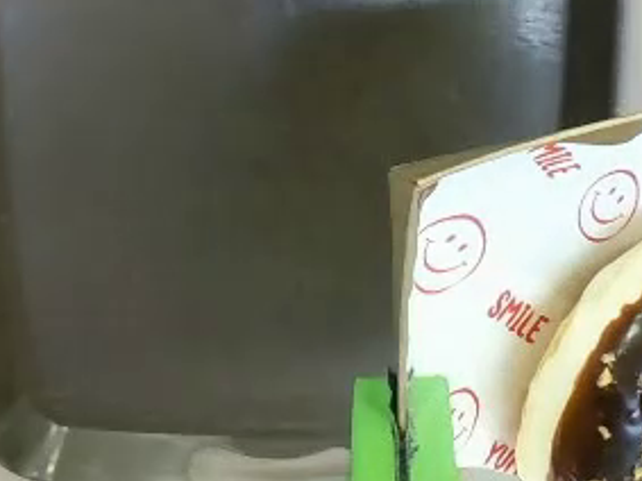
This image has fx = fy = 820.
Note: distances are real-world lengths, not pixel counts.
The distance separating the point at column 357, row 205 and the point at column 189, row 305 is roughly 3.5 in.
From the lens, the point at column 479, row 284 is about 6.3 in away.
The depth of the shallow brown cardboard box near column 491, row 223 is 6.1 in.
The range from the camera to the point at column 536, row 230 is 6.3 in.
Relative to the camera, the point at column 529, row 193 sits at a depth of 6.1 in.
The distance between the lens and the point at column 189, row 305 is 14.7 in.
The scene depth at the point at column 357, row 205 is 14.1 in.
